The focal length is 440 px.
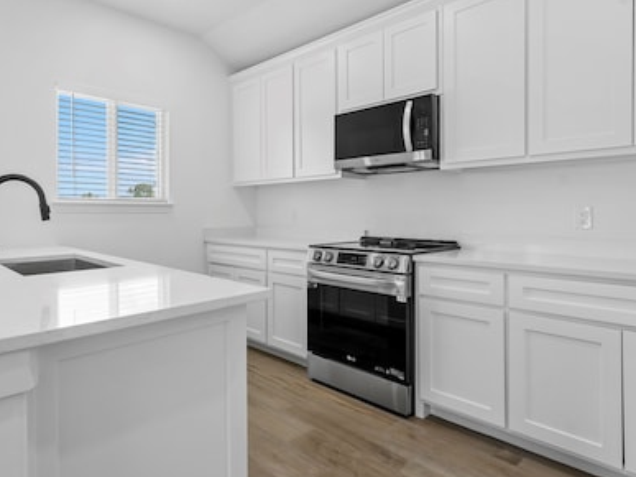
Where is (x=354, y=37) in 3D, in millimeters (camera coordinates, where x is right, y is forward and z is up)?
(253, 3195, 1487)

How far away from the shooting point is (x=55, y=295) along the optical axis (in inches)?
48.7

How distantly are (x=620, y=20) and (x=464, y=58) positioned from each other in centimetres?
75

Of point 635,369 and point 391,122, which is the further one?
point 391,122

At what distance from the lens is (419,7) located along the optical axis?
2.82 metres

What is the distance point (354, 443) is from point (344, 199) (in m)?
2.00

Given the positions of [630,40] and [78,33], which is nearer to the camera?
[630,40]

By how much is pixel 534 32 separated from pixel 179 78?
2843mm

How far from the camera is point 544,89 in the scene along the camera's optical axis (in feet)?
7.85

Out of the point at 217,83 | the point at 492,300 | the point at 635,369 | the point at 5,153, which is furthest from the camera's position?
the point at 217,83

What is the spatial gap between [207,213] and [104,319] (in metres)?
3.23

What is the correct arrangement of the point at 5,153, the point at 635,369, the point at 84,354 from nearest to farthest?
the point at 84,354
the point at 635,369
the point at 5,153

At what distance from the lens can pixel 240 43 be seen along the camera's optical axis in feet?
12.8

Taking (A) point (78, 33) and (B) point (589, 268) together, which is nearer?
(B) point (589, 268)

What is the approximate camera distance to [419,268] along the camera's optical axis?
2553 millimetres

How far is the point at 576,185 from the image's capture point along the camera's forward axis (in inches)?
102

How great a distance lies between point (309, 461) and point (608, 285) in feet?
4.99

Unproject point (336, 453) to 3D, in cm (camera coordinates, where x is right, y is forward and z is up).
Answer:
(8, 222, -103)

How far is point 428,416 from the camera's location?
2625mm

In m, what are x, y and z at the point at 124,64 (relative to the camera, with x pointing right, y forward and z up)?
(-1.61, 3.46, 1.44)

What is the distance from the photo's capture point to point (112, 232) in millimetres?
3470

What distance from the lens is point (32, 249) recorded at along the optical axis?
2857mm

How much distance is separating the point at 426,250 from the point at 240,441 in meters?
1.68
